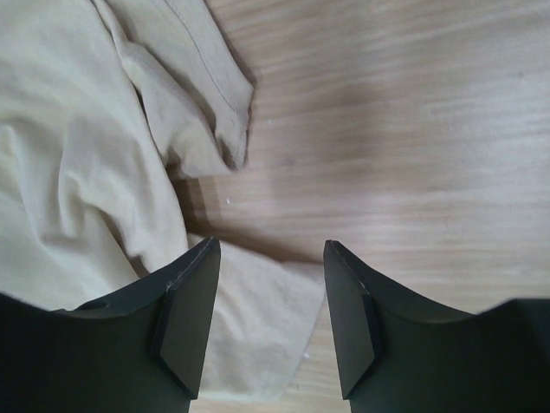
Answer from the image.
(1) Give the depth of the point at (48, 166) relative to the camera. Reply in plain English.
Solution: The depth is 0.222 meters.
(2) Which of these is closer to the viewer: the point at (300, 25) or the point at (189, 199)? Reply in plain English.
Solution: The point at (300, 25), by the look of it.
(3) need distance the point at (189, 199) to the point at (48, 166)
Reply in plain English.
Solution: I'd say 0.094 meters.
